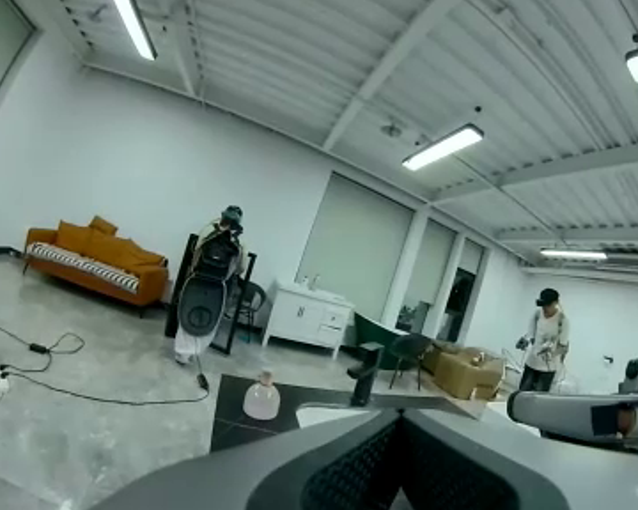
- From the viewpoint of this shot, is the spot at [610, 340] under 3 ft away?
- Nope
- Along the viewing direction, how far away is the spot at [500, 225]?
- Close to 12.9 ft.
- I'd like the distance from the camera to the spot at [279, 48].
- The depth is 7.3 ft.
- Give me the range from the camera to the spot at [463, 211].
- About 13.2 ft from the camera.
